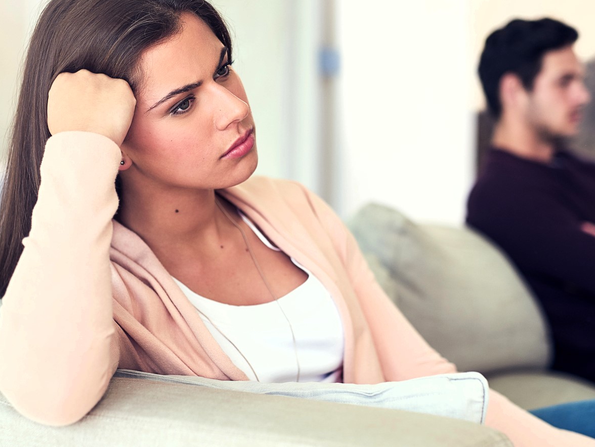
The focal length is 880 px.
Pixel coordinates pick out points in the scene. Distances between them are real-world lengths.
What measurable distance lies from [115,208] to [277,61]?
3704mm

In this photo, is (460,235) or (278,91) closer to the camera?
(460,235)

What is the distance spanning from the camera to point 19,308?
885 millimetres

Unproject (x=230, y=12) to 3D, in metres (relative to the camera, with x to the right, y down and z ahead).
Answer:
(-0.33, -1.03, 4.30)

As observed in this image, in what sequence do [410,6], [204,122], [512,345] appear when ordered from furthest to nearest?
[410,6] > [512,345] > [204,122]

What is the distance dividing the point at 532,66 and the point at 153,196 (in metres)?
1.34

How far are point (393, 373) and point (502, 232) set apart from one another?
34.7 inches

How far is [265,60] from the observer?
178 inches

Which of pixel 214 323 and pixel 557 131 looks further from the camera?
pixel 557 131

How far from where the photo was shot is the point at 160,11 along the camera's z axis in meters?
1.13

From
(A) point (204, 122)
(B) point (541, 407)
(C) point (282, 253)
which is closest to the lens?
(A) point (204, 122)

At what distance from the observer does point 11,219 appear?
1.13m

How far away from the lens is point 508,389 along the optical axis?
6.12 ft

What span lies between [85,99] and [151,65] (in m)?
0.12

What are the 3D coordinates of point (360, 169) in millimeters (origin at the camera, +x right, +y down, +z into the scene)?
(332, -283, 4607)

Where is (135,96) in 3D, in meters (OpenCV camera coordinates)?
(-0.20, -0.16, 1.09)

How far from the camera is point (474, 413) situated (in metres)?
0.85

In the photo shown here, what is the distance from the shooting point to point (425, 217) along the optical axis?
4.57 metres

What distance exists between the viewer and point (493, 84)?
2.29 metres

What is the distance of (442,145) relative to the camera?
4444mm

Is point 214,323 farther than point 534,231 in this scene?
No

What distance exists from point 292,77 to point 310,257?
11.3 feet

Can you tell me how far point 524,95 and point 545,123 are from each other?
92 millimetres
